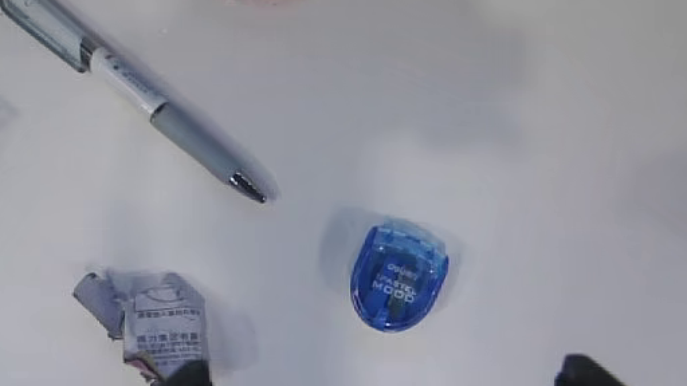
Q: Not the pixel distance, the real one: how far is the blue pencil sharpener near <400, 279> from the paper wad near <157, 325>, in centimeters? Leave out the unit.
A: 9.9
Q: How far should the jaws open to grab the blue pencil sharpener near <400, 279>, in centimeters? Leave out the unit.
A: 3.6
Q: The blue pencil sharpener near <400, 279> — depth, in centimeters? Leave out the unit.
A: 26.7
